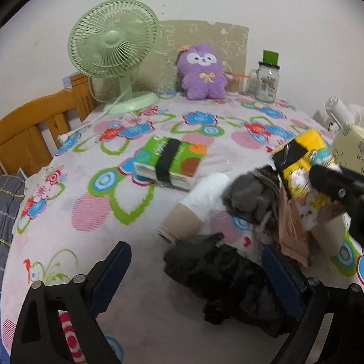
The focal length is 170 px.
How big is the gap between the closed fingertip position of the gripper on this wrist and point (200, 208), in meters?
0.04

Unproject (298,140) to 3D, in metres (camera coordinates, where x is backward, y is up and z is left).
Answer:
(-0.115, 0.037, -0.095)

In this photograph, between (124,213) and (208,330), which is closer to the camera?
(208,330)

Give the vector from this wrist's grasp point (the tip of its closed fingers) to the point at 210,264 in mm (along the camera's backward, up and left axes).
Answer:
(27, -8, -7)

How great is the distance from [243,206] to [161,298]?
0.350 feet

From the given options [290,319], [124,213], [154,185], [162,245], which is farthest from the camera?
[154,185]

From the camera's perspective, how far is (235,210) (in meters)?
0.17

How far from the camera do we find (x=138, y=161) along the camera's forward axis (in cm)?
18.6

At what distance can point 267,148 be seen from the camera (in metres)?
0.26

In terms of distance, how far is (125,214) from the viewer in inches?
6.91

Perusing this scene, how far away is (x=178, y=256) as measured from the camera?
0.11 meters

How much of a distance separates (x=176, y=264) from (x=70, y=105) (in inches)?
25.57

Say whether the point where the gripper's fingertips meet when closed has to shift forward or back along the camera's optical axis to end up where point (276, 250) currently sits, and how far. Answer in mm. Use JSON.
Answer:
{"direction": "back", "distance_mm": 38}

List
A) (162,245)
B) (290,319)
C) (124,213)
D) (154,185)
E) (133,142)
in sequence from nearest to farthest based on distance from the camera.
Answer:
1. (290,319)
2. (162,245)
3. (124,213)
4. (154,185)
5. (133,142)

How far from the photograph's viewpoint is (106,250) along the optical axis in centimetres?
14.4

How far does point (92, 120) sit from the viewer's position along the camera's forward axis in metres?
0.40

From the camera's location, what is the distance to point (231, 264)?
10.1cm

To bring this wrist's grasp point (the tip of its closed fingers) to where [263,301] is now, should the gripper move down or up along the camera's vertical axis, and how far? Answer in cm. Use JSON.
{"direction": "down", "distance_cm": 3.1}

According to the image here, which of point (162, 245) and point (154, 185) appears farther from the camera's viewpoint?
point (154, 185)

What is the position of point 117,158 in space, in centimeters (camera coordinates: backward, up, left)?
(-25.4, 3.7, 10.1)

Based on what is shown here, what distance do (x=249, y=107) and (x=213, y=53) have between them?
23.1 cm

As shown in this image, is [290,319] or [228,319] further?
[228,319]

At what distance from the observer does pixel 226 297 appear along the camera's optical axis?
9.0 cm

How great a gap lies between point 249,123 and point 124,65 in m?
0.32

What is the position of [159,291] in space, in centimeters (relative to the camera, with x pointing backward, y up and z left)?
(-11.7, -8.6, 1.9)

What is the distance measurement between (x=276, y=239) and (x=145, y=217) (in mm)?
132

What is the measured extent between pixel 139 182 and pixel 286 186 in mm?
163
